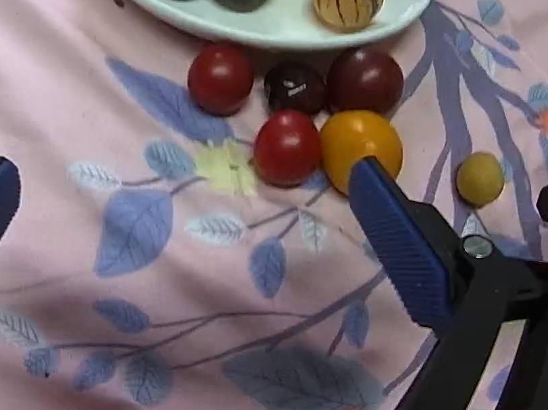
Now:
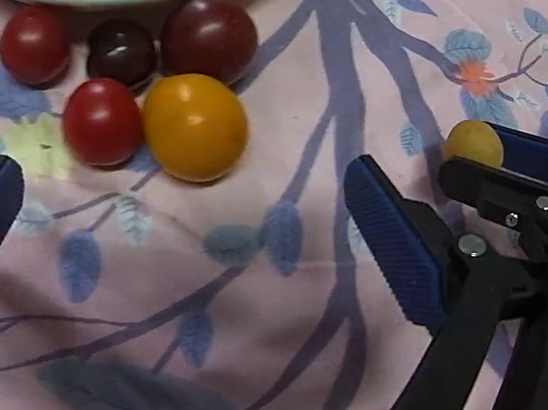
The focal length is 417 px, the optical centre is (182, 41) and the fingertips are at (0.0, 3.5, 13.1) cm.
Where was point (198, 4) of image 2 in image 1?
[358, 53]
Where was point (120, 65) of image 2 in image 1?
[299, 101]
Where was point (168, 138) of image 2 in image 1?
[347, 162]
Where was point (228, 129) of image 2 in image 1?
[393, 155]
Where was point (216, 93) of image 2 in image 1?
[383, 127]
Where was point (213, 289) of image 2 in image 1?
[371, 286]
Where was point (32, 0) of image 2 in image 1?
[220, 38]
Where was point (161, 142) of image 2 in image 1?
[340, 165]
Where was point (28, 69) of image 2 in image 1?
[215, 98]
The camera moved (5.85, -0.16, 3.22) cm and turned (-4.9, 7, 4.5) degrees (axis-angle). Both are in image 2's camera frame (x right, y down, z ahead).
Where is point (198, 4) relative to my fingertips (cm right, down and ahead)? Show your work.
In image 1: (358, 53)
Lens distortion: too large to triangulate
Depth by eye ≈ 16.6 cm
Right of the camera = (x - centre x) × depth / focal length = (198 - 182) × 16.6 / 417 = 0.6 cm
Down from the camera = (y - centre y) × depth / focal length = (4 - 41) × 16.6 / 417 = -1.5 cm
Offset = (right, down, depth) - fingertips = (0.6, -1.5, 16.6) - (0.0, 3.5, 13.1) = (0.6, -5.0, 3.5) cm
Between the fingers? no
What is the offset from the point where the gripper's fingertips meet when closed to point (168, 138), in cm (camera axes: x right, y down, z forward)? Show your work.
In image 1: (347, 162)
Lens distortion: too large to triangulate
Depth by eye ≈ 13.9 cm
Right of the camera = (x - centre x) × depth / focal length = (168 - 182) × 13.9 / 417 = -0.5 cm
Down from the camera = (y - centre y) × depth / focal length = (138 - 41) × 13.9 / 417 = 3.2 cm
Offset = (right, down, depth) - fingertips = (-0.5, 3.2, 13.9) - (0.0, 3.5, 13.1) = (-0.5, -0.3, 0.8) cm
Between the fingers? maybe
